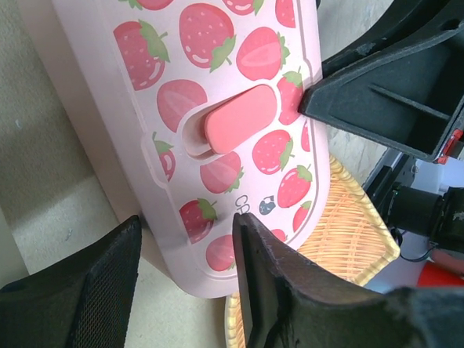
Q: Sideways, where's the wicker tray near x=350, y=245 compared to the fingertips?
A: 6.2 in right.
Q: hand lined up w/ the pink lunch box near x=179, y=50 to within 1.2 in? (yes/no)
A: No.
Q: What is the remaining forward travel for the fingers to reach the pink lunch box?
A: About 1.1 in.
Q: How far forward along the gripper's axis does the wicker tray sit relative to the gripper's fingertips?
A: About 3.6 in.
